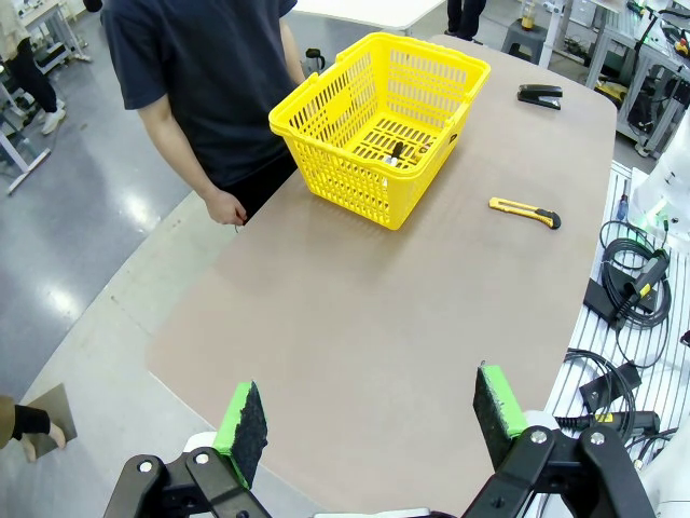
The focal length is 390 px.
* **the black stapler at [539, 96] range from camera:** 33 inches
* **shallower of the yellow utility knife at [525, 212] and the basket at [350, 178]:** the basket
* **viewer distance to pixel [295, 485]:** 19 inches
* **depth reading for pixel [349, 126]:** 30 inches
